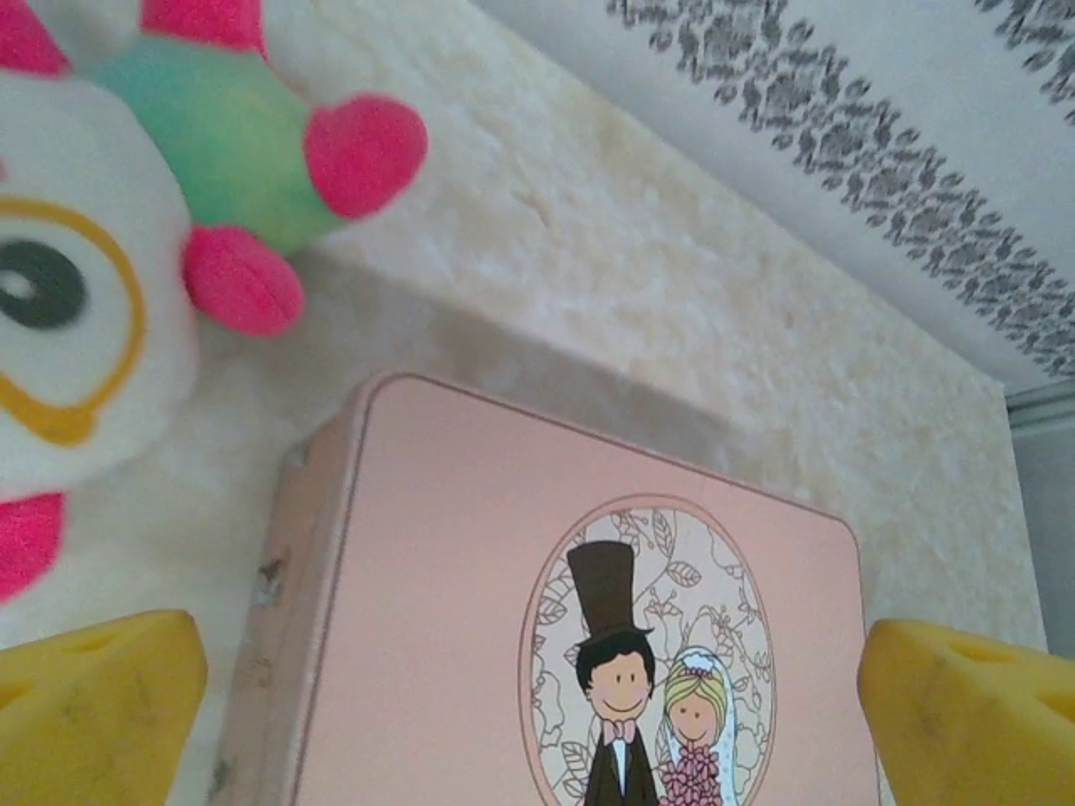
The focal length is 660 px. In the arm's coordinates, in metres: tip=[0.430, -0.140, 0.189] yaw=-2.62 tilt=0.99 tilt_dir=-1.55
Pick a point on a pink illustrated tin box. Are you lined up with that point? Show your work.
Pink illustrated tin box: at (513, 608)
Spot straight below the gripper: (315, 653)
Offset right in the image ~ 0.055 m
Offset up in the image ~ 0.013 m
Image right, in the arm's axes = (cos(yaw), sin(yaw)) = (cos(-2.62), sin(-2.62)) = (-0.867, -0.498)
Image up, in the arm's axes = (-sin(yaw), cos(yaw)) = (0.498, -0.867)
Move = offset right * image right + offset up * image up = 0.055 * (-0.867, -0.498) + 0.013 * (0.498, -0.867) = (-0.041, -0.039) m
Target = tip + move = (0.430, -0.140) + (-0.041, -0.039) = (0.389, -0.179) m
Length of the move = sqrt((-0.041)**2 + (-0.039)**2) = 0.057 m
Lined up (within 0.02 m)? 0.057 >= 0.02, so no
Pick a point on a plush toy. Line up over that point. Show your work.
Plush toy: at (165, 172)
Spot straight below the gripper: (315, 653)
Offset right in the image ~ -0.056 m
Offset up in the image ~ 0.128 m
Image right, in the arm's axes = (cos(yaw), sin(yaw)) = (cos(-2.62), sin(-2.62)) = (-0.867, -0.498)
Image up, in the arm's axes = (-sin(yaw), cos(yaw)) = (0.498, -0.867)
Move = offset right * image right + offset up * image up = -0.056 * (-0.867, -0.498) + 0.128 * (0.498, -0.867) = (0.112, -0.083) m
Target = tip + move = (0.430, -0.140) + (0.112, -0.083) = (0.542, -0.223) m
Length of the move = sqrt(0.112**2 + (-0.083)**2) = 0.139 m
Lined up before moving (within 0.02 m)? 0.139 >= 0.02, so no
